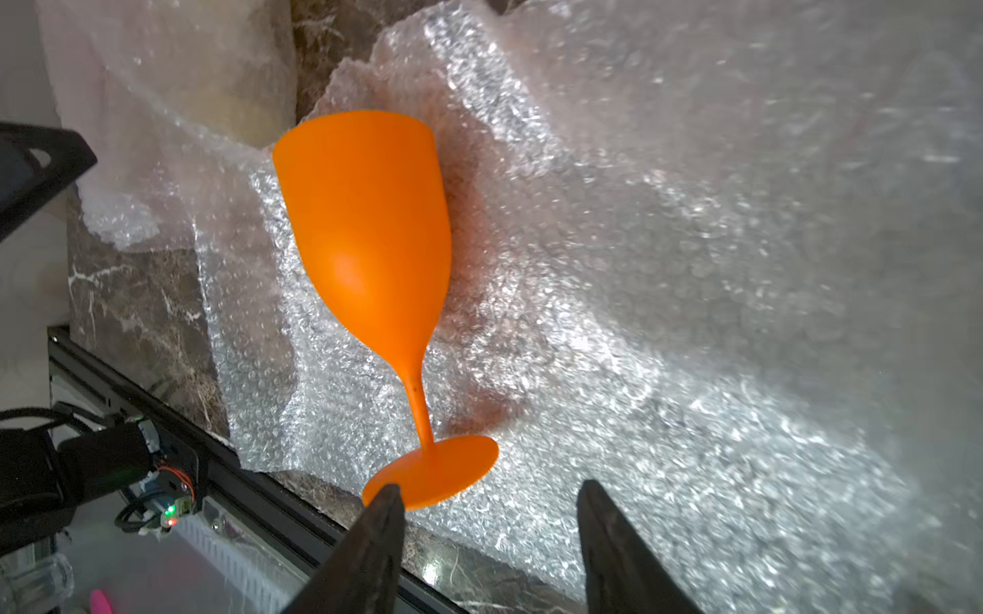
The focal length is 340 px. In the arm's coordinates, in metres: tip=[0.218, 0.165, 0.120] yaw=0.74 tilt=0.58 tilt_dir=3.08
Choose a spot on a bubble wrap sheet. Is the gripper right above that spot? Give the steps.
Bubble wrap sheet: pixel (708, 337)
Going straight down, the gripper lands at: (569, 393)
Offset right in the picture ≈ 0.064 m
Offset up in the picture ≈ 0.034 m
Picture right, in the arm's axes = (cos(yaw), sin(yaw)) = (cos(0.74), sin(0.74)) = (0.738, 0.674)
Picture up, in the arm's axes = (-sin(yaw), cos(yaw)) = (-0.674, 0.738)
Move = offset right · picture right + offset up · picture up = 0.064 · (0.738, 0.674) + 0.034 · (-0.674, 0.738) = (0.024, 0.068) m
Target = tip + move = (0.218, 0.165) + (0.024, 0.068) = (0.242, 0.233) m
Length of the move = √(0.024² + 0.068²) = 0.072 m
Lined up (within 0.02 m)? 0.072 ≥ 0.02, so no
